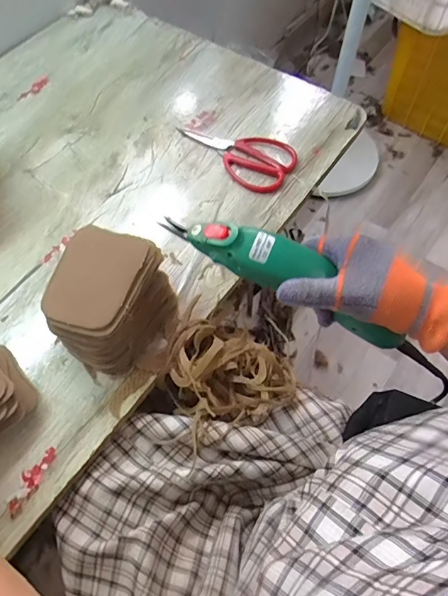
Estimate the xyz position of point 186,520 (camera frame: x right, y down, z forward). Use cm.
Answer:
(-3.8, 22.5, 42.9)

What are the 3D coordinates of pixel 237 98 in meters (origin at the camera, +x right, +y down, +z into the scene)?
(0.023, -0.339, 0.720)

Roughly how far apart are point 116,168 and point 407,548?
599mm

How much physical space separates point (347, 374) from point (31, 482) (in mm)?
784

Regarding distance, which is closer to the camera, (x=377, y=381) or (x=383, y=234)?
(x=377, y=381)

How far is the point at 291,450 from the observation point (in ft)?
1.496

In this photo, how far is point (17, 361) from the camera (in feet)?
1.591

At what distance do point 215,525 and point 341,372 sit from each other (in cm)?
65.6

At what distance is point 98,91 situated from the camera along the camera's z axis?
0.721 metres

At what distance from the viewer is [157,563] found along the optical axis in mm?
390

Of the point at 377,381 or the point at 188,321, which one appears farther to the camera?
the point at 377,381

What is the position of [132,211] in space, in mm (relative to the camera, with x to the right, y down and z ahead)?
(-129, -122, 597)

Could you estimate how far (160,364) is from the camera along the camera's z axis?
0.477 metres

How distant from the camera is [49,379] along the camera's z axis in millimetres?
473

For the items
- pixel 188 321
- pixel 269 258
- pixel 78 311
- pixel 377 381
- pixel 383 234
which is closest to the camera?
pixel 269 258

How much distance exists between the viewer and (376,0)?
3.719ft

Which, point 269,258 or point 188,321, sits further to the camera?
point 188,321

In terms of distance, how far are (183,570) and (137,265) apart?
0.301m

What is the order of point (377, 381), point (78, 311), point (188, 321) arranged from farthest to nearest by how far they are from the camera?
point (377, 381), point (188, 321), point (78, 311)

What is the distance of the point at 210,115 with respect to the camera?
0.695 m

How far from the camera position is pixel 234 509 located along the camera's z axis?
1.492 ft

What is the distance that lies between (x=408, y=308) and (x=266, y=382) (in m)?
0.214

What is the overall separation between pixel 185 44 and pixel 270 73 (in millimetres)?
180
